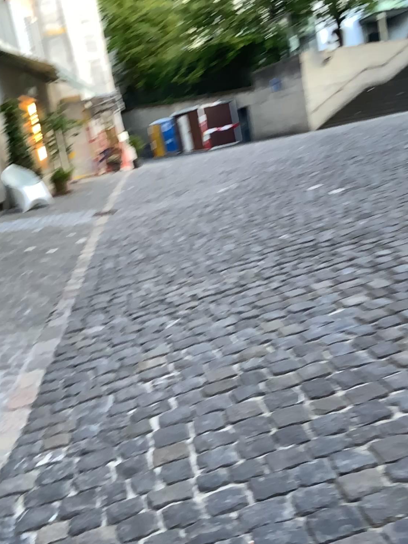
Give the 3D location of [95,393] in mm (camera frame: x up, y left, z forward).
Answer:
(-596, 538, 2906)

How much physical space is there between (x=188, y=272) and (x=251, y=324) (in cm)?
137

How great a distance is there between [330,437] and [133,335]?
1647 millimetres

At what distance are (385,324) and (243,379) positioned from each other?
771 millimetres

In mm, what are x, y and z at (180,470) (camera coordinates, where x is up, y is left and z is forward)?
(-716, 88, 2160)

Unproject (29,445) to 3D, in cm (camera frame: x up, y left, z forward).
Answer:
(-75, 76, 257)

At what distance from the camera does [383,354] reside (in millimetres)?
2628

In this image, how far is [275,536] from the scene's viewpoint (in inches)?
69.0

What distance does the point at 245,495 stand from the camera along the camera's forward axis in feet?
6.43

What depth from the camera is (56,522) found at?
6.69 ft

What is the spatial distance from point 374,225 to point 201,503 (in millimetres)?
3116

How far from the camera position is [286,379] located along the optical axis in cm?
260

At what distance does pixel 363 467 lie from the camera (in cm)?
195

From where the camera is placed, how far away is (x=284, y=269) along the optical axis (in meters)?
4.06

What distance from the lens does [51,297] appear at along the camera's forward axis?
4.67 m

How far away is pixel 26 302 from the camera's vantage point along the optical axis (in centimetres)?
461

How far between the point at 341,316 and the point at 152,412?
1135 mm
